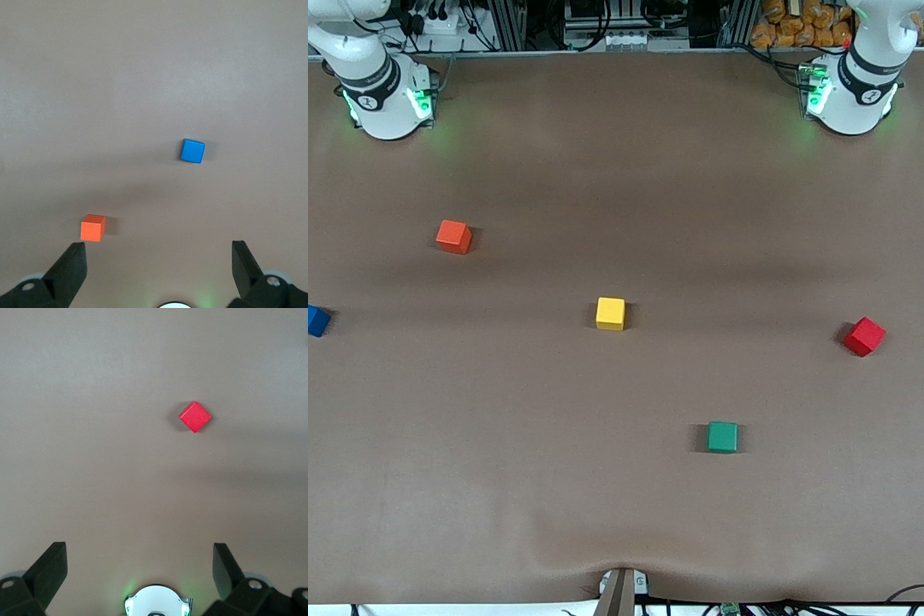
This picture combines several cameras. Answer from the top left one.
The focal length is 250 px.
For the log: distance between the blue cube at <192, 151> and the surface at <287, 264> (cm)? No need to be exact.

Just about 44 cm.

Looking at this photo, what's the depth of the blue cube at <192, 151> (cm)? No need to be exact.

59 cm or so.

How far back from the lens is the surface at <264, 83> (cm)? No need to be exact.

Maybe 60 cm.

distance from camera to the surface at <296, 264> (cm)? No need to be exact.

67 cm or so.

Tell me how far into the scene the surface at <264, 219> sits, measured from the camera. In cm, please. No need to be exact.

Its depth is about 66 cm.

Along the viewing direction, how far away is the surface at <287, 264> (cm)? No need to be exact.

68 cm from the camera.

